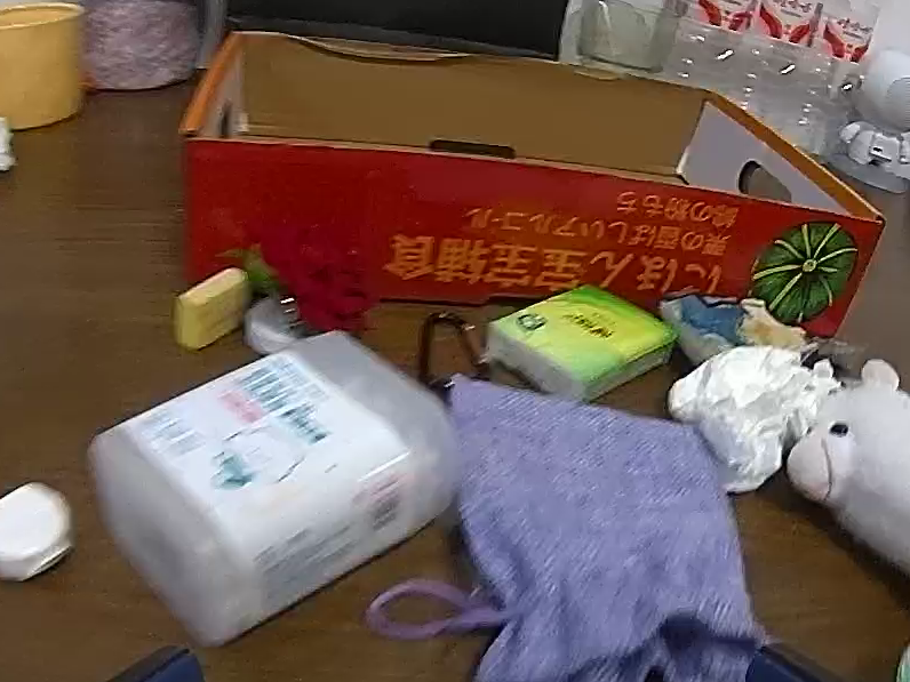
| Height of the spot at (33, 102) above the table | 2.0cm |
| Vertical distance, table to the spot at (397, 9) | 8.0cm |
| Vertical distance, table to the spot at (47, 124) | 0.0cm |
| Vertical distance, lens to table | 18.3cm |
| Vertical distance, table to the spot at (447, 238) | 3.6cm |
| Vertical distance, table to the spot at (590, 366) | 2.0cm |
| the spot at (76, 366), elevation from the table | 0.0cm |
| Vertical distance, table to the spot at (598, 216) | 5.4cm |
